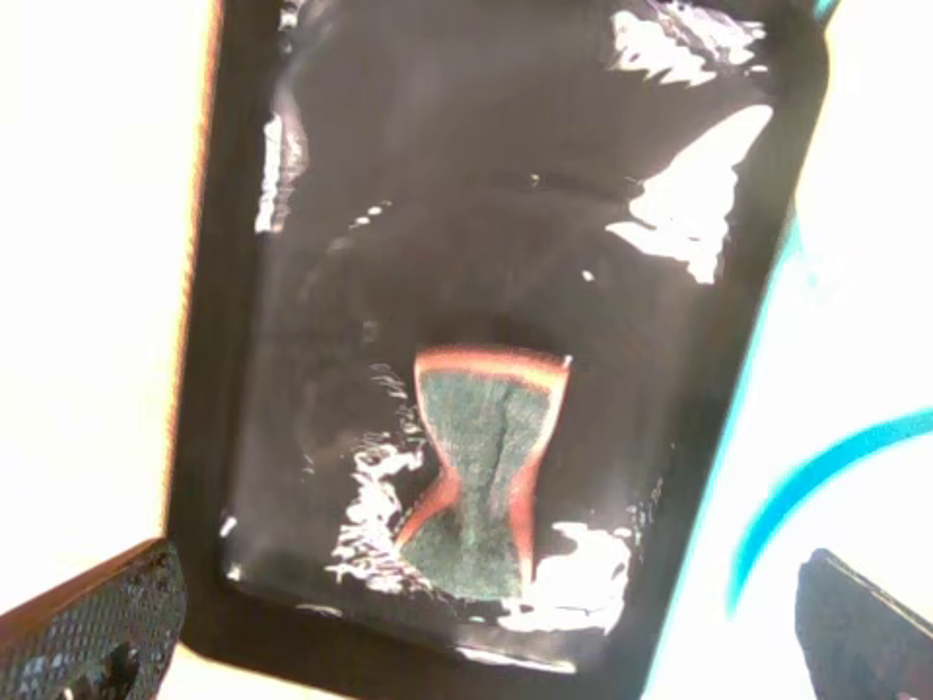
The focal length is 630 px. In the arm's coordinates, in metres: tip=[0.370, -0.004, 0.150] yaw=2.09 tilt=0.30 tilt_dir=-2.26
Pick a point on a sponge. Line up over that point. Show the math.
Sponge: pixel (490, 387)
Going straight down, the gripper lands at: (529, 384)
Gap right in the image ≈ -0.014 m
Gap up in the image ≈ -0.002 m
Image right, in the arm's axes = (cos(yaw), sin(yaw)) = (cos(2.09), sin(2.09)) = (-0.496, 0.868)
Image up, in the arm's axes = (-sin(yaw), cos(yaw)) = (-0.868, -0.496)
Move = gap right × image right + gap up × image up = -0.014 × (-0.496, 0.868) + (-0.002) × (-0.868, -0.496) = (0.009, -0.011) m
New position = tip + move = (0.370, -0.004) + (0.009, -0.011) = (0.379, -0.015) m
Length of the move = √(0.009² + (-0.011)²) = 0.014 m
Lined up before the move (within 0.02 m)? 0.014 < 0.02, so yes
